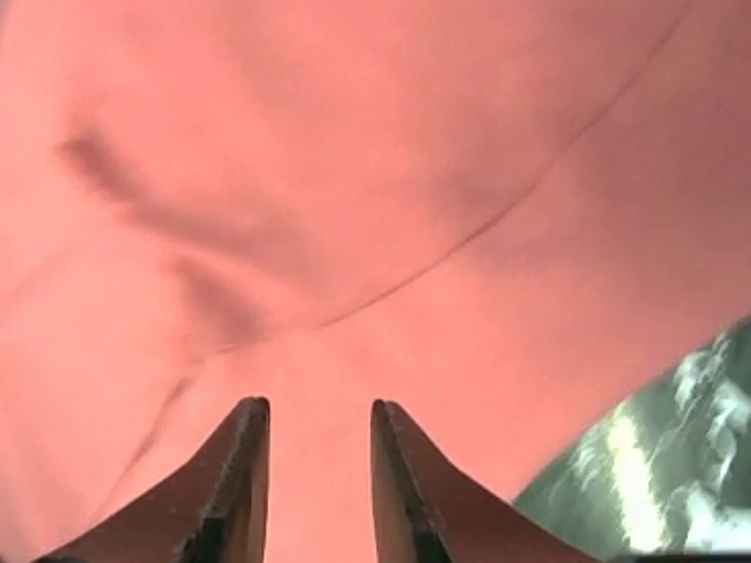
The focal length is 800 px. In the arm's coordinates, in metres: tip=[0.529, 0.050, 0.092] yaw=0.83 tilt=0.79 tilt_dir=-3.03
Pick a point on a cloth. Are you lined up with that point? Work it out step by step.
Cloth: pixel (445, 111)
Where the gripper would land if it went straight down: (502, 294)
Gap right in the picture ≈ -0.018 m
Gap up in the picture ≈ 0.046 m
Picture right, in the arm's axes = (cos(yaw), sin(yaw)) = (cos(0.83), sin(0.83)) = (0.675, 0.738)
Picture up, in the arm's axes = (-sin(yaw), cos(yaw)) = (-0.738, 0.675)
Move = gap right × picture right + gap up × picture up = -0.018 × (0.675, 0.738) + 0.046 × (-0.738, 0.675) = (-0.046, 0.018) m
Goal = tip + move = (0.529, 0.050) + (-0.046, 0.018) = (0.483, 0.068) m
Distance to move = √((-0.046)² + 0.018²) = 0.049 m
Lined up (within 0.02 m)? 0.049 ≥ 0.02, so no
